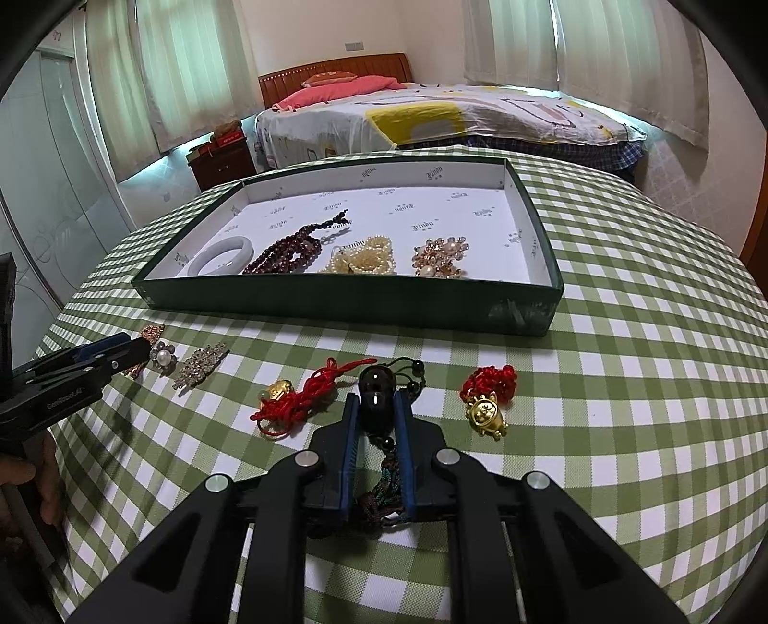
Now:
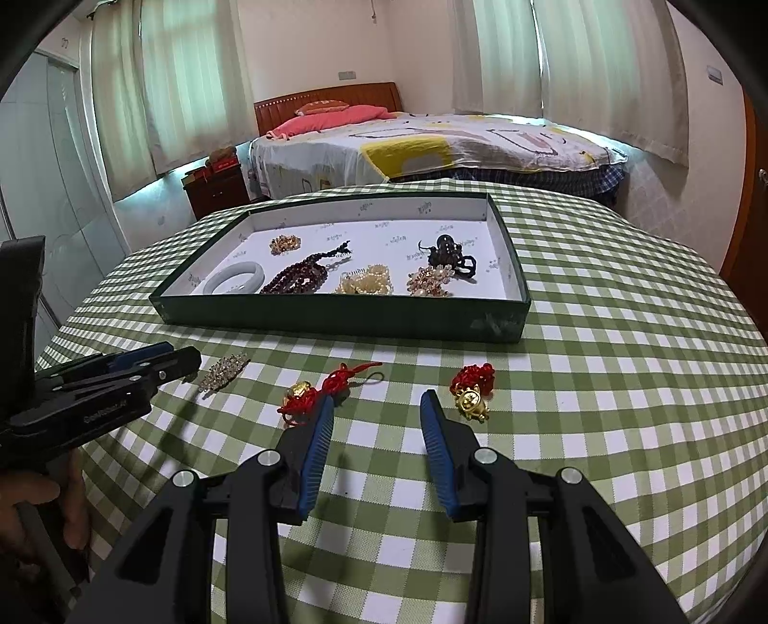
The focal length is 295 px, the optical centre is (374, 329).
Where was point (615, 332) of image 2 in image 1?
[651, 326]
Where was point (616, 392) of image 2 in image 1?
[652, 402]
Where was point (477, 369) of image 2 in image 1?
[495, 372]
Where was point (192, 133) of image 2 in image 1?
[195, 109]
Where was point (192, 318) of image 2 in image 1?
[174, 302]
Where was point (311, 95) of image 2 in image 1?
[317, 67]
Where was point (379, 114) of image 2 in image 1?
[389, 84]
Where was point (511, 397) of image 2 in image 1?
[535, 406]
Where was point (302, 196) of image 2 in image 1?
[302, 165]
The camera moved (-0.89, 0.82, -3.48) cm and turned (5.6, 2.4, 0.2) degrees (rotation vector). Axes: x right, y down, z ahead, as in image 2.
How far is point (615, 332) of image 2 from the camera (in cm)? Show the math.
Same point in image 1: (651, 326)
Lens distortion: too large to triangulate
Depth ≈ 17.0 cm
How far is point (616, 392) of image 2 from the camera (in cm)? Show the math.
Same point in image 1: (652, 402)
Lens distortion: too large to triangulate
Depth ≈ 13.5 cm
